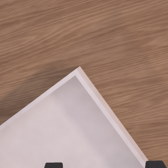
Relative to the camera, the tray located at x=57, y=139 sits at a depth of 30.5 cm.
With the gripper as reference, the tray sits to the left.
